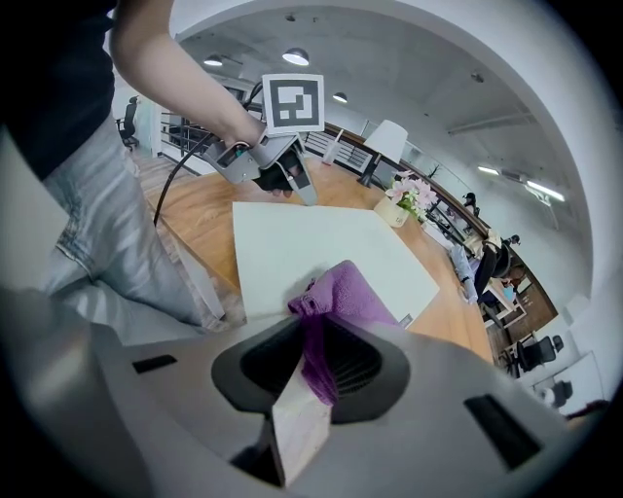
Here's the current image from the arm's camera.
Can you tell if the surface at (278,127) is more than 26 cm away from the camera?
No
By how much does the camera's distance to the surface at (386,217) exceed its distance to the surface at (265,272)? (in centimeters)
~33.9 cm
Camera-to-surface at (197,165) range? (in centimeters)
~156.7 cm
